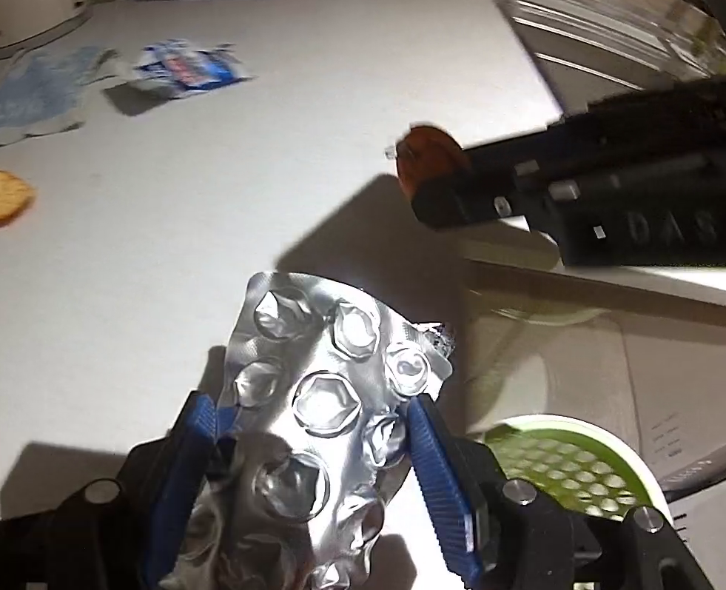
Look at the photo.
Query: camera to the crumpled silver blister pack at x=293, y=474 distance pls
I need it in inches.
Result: About 3.8 inches from the camera.
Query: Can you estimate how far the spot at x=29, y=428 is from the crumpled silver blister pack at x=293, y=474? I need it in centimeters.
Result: It's about 13.9 centimeters.
